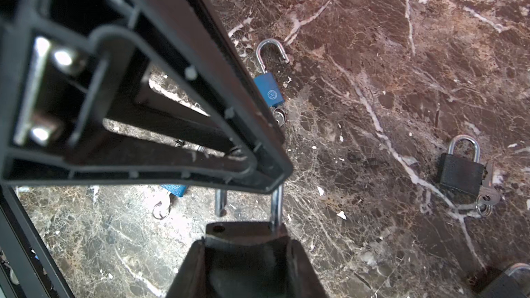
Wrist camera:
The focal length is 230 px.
Suppose each object is pasted where the other one was. Is the dark padlock located at (463, 174) now to the right or left of the blue padlock located at (265, 81)?
Answer:
Left
With a dark bar growing down from the image's top, would the dark padlock located at (463, 174) stay uncovered longer than the blue padlock located at (265, 81)?
Answer:
Yes
If the blue padlock located at (265, 81) were nudged slightly to the left from the camera's view, would the blue padlock located at (265, 81) and the dark padlock located at (463, 174) end up further apart or closer together?
Answer:
Further apart
